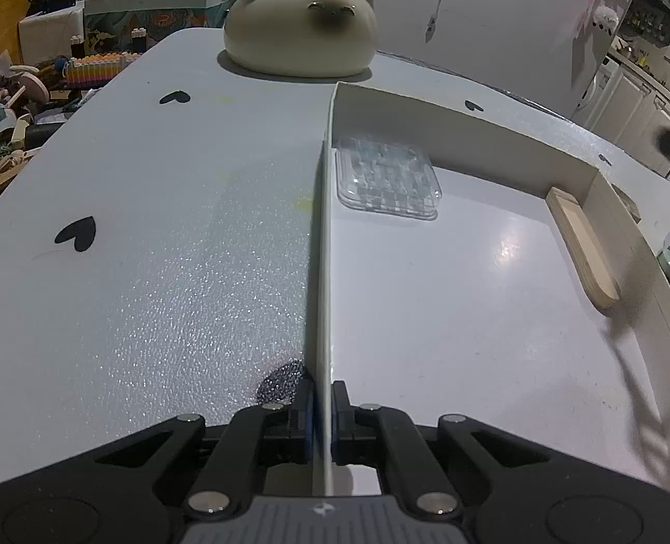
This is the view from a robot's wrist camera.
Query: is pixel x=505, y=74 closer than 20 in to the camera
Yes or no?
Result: No.
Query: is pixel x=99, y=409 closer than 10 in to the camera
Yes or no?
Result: Yes.
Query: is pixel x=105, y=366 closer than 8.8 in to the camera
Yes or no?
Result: Yes.
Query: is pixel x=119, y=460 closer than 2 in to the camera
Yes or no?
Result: No.
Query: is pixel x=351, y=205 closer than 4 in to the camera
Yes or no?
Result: No.
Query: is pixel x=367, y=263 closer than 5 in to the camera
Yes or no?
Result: No.
